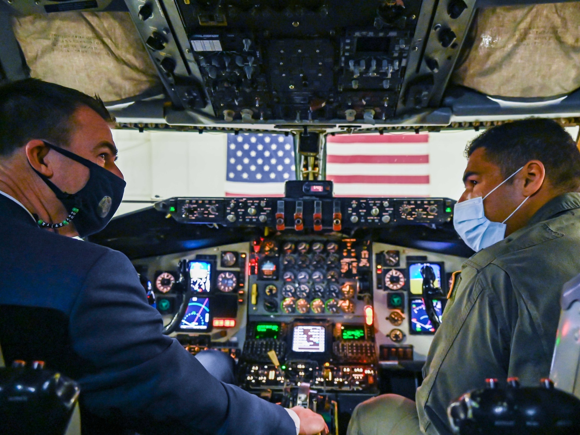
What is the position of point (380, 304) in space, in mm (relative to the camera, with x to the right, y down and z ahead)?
(683, 652, 3246)

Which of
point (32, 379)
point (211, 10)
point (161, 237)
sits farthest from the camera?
point (161, 237)

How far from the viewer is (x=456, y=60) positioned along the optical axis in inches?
96.5

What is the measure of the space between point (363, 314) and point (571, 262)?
2156 mm

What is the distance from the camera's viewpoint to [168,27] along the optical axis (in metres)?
2.22

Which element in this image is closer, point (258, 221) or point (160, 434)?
point (160, 434)

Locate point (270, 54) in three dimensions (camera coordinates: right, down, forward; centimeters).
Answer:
(-10, -87, 231)

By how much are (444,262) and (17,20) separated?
313cm

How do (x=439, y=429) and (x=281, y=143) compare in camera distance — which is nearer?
(x=439, y=429)

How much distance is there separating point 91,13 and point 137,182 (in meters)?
4.38

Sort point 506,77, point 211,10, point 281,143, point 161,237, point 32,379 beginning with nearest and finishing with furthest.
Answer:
point 32,379 → point 211,10 → point 506,77 → point 161,237 → point 281,143

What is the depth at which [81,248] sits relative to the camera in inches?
38.7

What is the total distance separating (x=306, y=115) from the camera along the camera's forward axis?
285cm

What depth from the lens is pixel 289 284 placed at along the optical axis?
3.27 meters

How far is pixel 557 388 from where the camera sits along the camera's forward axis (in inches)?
29.5

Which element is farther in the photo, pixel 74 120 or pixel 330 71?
pixel 330 71

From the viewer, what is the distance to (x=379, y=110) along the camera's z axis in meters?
2.72

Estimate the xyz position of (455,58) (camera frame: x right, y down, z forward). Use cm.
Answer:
(90, -87, 235)

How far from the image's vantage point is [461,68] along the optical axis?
8.20 feet

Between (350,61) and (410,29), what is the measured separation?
0.34 metres

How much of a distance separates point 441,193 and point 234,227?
14.9ft

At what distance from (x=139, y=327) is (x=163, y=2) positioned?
1.66m

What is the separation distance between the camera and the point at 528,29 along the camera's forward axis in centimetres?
227
